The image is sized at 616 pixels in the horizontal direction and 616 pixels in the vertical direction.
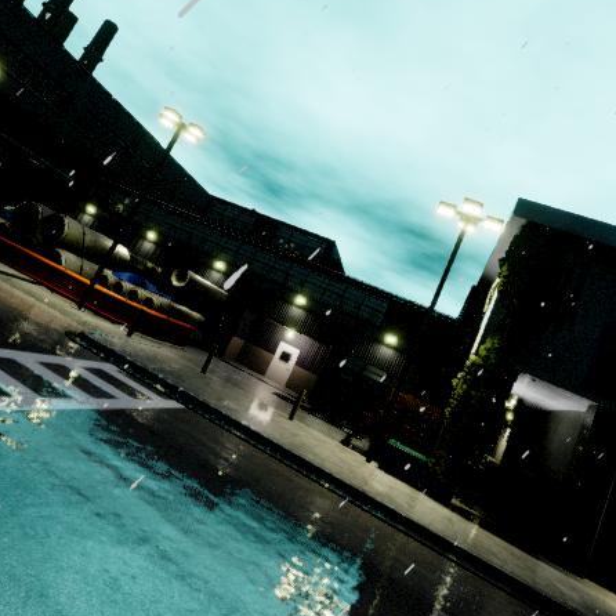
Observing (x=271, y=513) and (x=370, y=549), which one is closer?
(x=271, y=513)

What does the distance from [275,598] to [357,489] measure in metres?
6.12

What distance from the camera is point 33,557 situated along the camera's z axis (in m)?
4.34

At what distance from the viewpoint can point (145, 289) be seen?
26.4 metres

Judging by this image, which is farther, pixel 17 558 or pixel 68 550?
pixel 68 550

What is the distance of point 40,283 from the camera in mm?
21197

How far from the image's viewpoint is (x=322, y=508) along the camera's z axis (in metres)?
9.63

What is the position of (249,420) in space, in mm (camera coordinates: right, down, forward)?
(-1722, 3243, 13332)

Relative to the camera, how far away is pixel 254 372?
2894 cm

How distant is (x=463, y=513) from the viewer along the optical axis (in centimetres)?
1504

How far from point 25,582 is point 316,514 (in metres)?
6.00

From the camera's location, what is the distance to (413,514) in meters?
11.7

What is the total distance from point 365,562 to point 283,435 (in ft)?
19.3

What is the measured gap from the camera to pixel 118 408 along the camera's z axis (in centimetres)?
967

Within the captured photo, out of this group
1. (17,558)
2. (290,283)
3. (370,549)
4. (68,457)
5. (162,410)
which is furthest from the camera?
(290,283)

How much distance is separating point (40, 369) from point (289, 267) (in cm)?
1948

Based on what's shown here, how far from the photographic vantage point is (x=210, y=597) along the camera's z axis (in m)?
5.03

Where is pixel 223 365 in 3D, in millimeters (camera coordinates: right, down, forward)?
(-4765, 3115, 25200)

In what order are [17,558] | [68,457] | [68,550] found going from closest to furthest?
[17,558], [68,550], [68,457]

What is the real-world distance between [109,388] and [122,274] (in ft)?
51.9

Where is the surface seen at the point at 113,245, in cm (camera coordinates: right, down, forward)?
(-893, -295, 2016)

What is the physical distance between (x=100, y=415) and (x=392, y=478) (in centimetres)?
995
